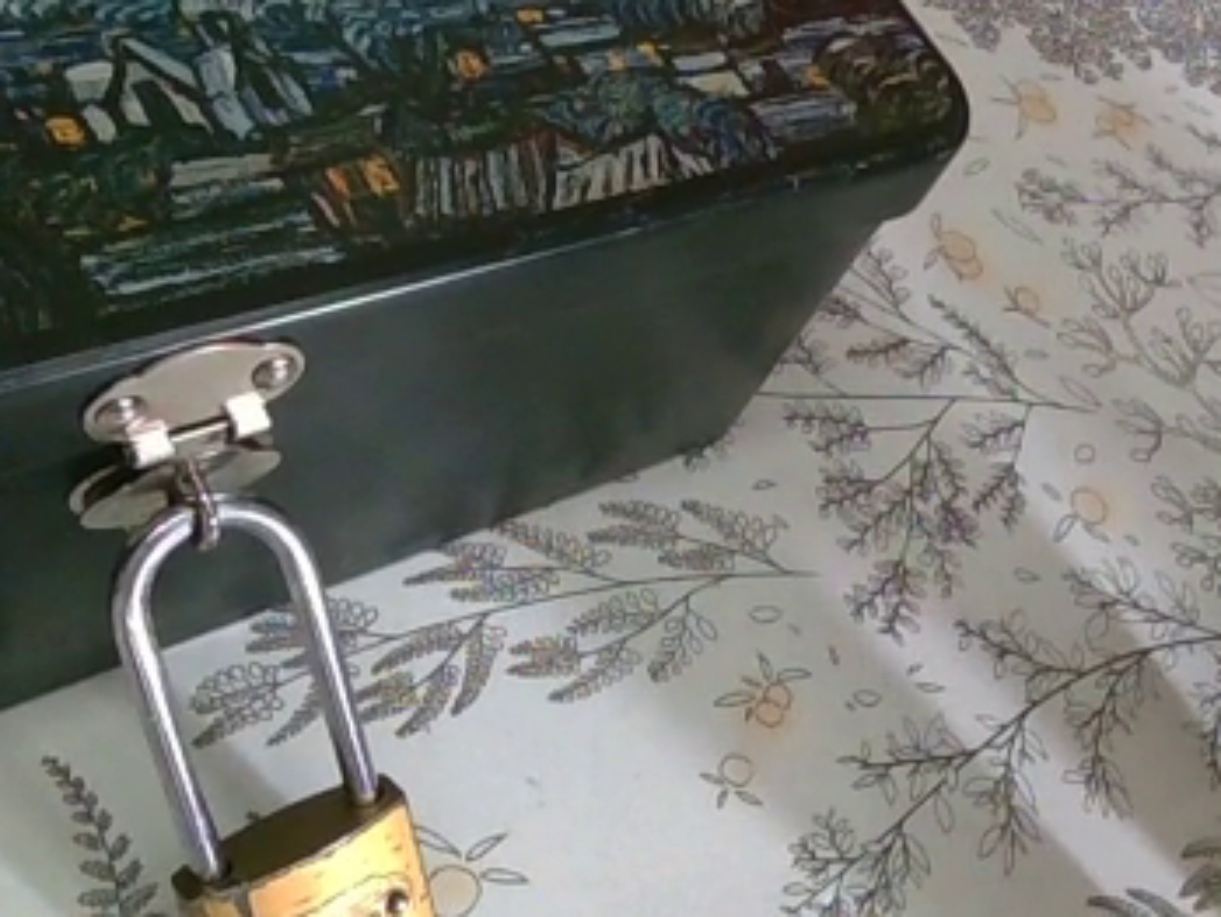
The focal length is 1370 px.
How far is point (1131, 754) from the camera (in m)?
0.263
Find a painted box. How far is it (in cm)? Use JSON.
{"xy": [89, 8], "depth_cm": 14.7}
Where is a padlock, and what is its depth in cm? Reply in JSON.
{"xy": [306, 904], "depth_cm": 17.0}
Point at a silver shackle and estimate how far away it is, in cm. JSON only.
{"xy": [211, 516], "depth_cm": 15.2}
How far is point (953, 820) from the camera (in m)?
0.240
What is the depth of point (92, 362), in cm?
12.8
